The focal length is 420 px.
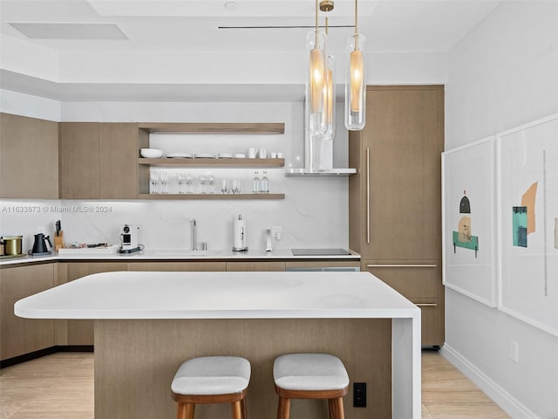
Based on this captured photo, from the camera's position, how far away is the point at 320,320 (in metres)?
2.22

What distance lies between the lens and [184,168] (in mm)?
4477

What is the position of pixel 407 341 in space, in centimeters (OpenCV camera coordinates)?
(59, 60, 193)

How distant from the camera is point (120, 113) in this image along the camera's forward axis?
174 inches

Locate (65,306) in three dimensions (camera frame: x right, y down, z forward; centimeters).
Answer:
(-91, 42, 181)

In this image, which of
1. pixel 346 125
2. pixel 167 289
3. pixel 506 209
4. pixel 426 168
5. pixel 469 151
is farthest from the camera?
pixel 426 168

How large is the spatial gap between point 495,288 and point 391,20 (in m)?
2.04

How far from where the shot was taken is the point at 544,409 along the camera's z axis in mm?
2377

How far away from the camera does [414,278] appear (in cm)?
385

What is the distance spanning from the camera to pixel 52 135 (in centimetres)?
416

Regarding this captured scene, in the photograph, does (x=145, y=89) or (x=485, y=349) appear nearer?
(x=485, y=349)

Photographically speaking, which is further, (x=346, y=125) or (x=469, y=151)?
(x=469, y=151)

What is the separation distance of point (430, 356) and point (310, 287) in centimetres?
216

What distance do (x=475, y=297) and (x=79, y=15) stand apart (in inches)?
137

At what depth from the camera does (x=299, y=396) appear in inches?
69.1

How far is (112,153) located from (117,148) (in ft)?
0.20

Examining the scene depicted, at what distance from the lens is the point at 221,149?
4500mm

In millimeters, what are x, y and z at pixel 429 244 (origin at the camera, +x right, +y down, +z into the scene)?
(1365, 321, 3857)

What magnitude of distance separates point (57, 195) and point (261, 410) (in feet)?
10.2

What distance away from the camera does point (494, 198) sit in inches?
112

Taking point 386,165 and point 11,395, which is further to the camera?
point 386,165

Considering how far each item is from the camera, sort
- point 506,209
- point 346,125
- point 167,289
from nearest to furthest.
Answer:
point 346,125 < point 167,289 < point 506,209

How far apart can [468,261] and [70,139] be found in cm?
381
